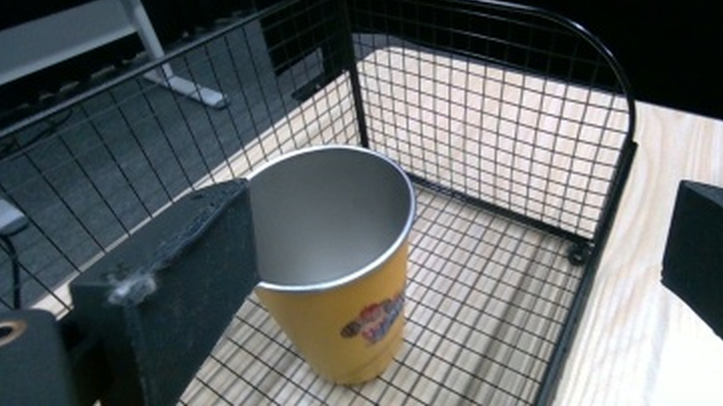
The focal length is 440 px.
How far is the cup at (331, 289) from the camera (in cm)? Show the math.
Real size ≈ 12.4 cm
Endpoints: (331, 147), (331, 381)
Size in the image = 381 − 147 = 234 px
Depth = focal length × real size / size in the image = 440 × 12.4 / 234 = 23.3 cm
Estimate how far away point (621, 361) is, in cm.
25.1
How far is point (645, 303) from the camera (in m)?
0.279
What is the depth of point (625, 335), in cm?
26.3
